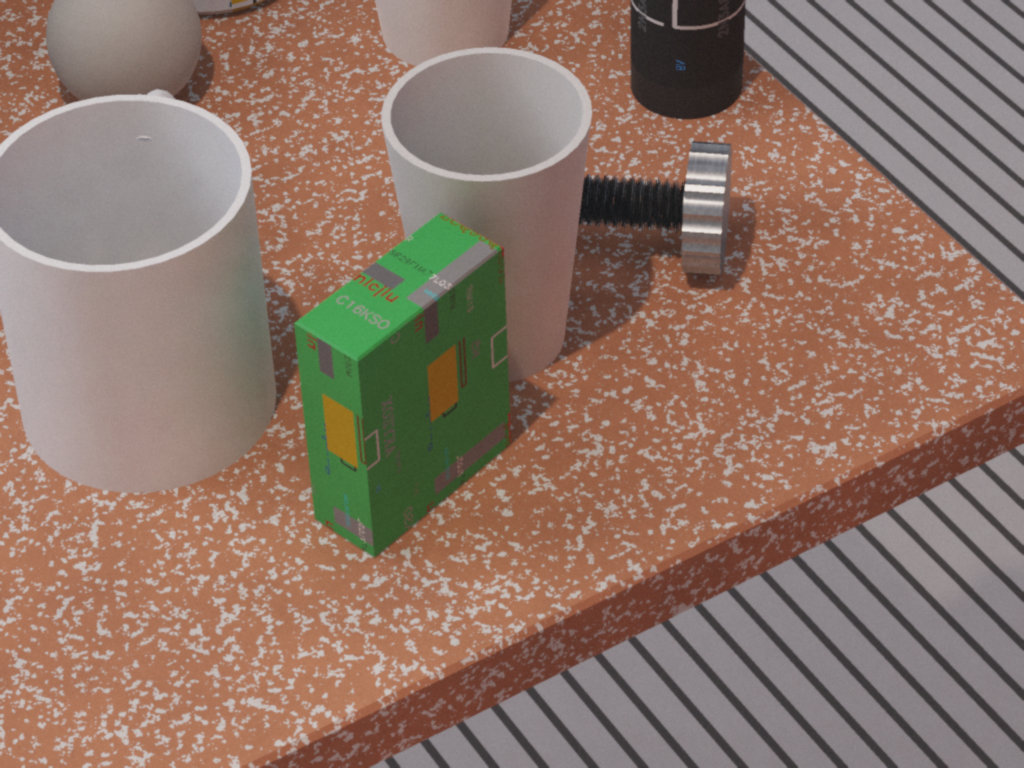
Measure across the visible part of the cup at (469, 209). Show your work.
Physical size ≈ 6.2 cm
Opposite edges: (398, 201), (577, 223)
Size in the image = √((577 - 398)² + (223 - 201)²) = 180 px
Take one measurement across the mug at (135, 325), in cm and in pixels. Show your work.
Physical size ≈ 13.5 cm
Opposite edges: (109, 96), (154, 491)
Size in the image = √((154 - 109)² + (491 - 96)²) = 398 px
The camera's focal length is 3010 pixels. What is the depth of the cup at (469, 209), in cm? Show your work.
Distance = focal length × physical size / size in the image = 3010 × 6.2 / 180 = 103.7 cm
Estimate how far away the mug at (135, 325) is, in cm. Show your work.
Distance = focal length × physical size / size in the image = 3010 × 13.5 / 398 = 102.1 cm
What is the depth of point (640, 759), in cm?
201.5
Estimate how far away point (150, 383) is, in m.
1.00
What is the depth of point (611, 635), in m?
1.01
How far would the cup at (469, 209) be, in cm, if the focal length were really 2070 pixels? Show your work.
Distance = focal length × physical size / size in the image = 2070 × 6.2 / 180 = 71.3 cm
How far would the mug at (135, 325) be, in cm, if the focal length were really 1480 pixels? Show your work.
Distance = focal length × physical size / size in the image = 1480 × 13.5 / 398 = 50.2 cm
